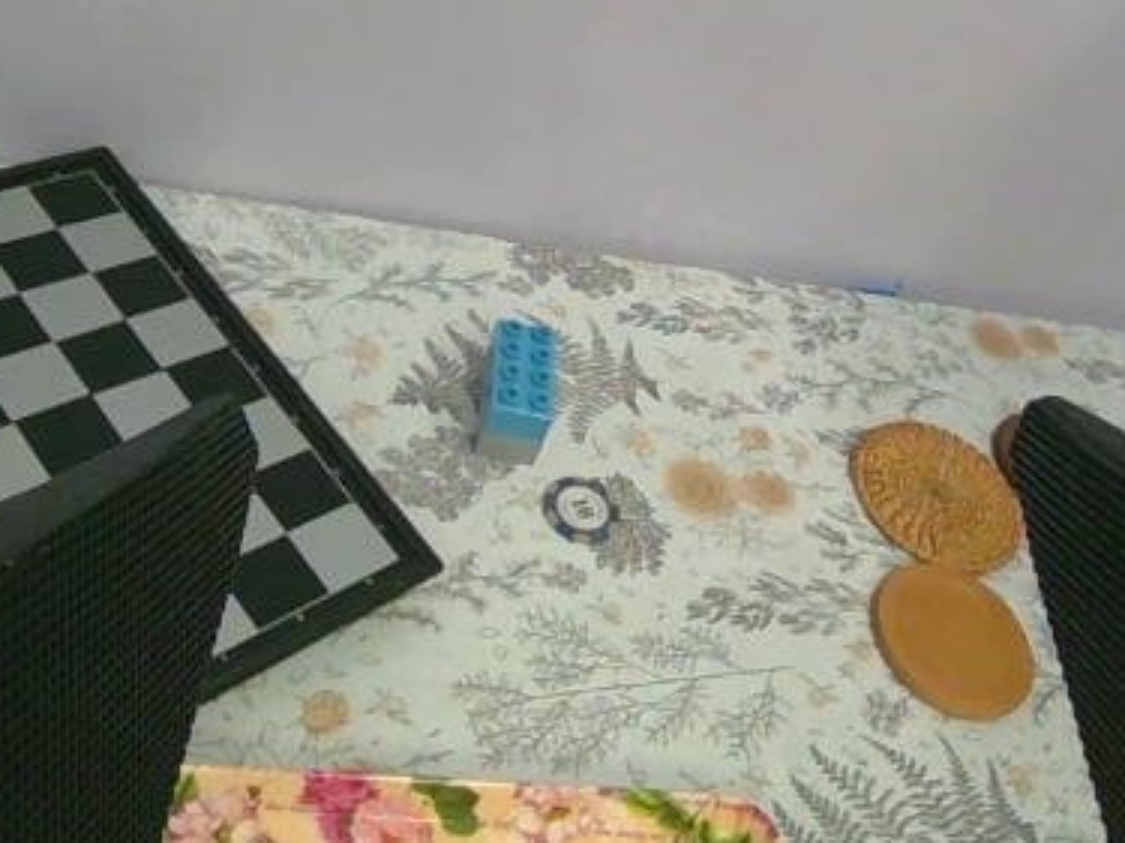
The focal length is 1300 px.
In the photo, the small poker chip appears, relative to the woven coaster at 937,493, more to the left.
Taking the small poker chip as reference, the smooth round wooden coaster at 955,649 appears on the right side in the photo.
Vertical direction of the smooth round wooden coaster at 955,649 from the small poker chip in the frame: down
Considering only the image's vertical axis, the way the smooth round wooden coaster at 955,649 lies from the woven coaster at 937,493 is down.
